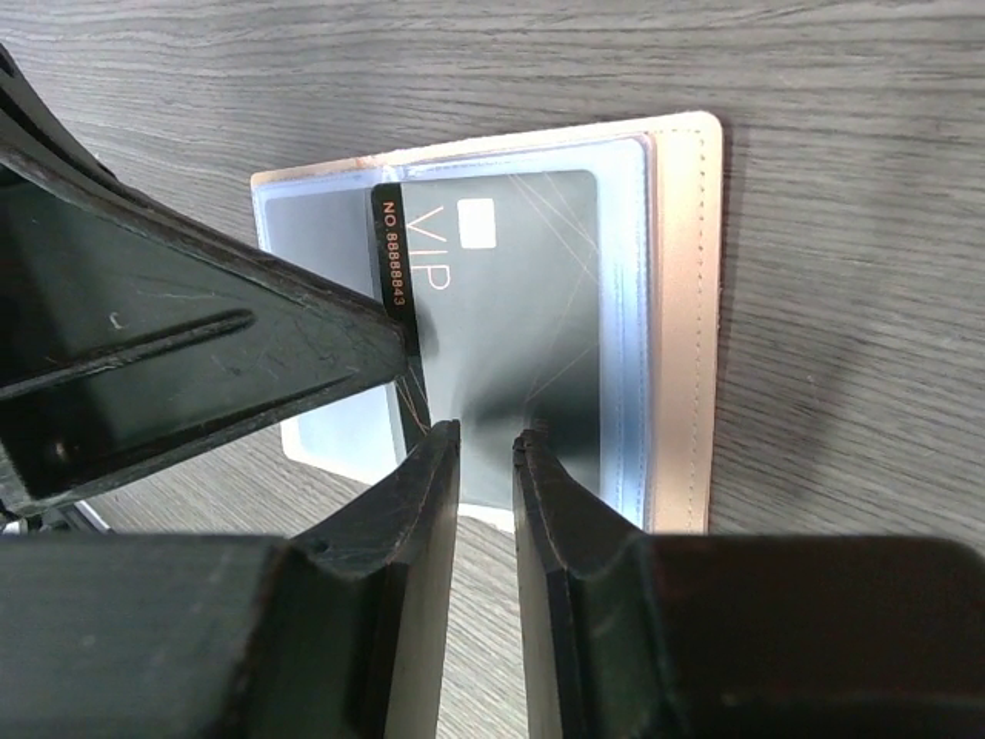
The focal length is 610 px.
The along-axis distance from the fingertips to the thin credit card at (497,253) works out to 29 millimeters.
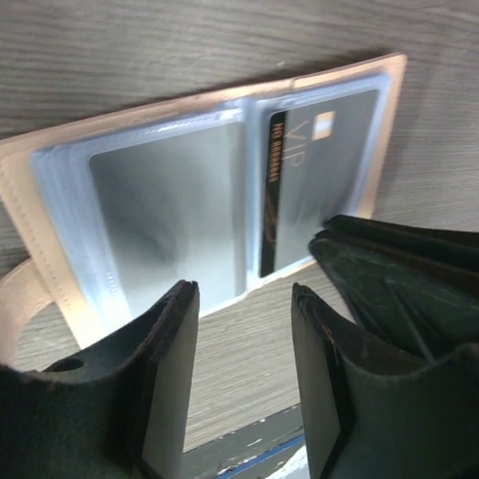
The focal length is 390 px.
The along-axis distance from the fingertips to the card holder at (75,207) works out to 6 millimeters.
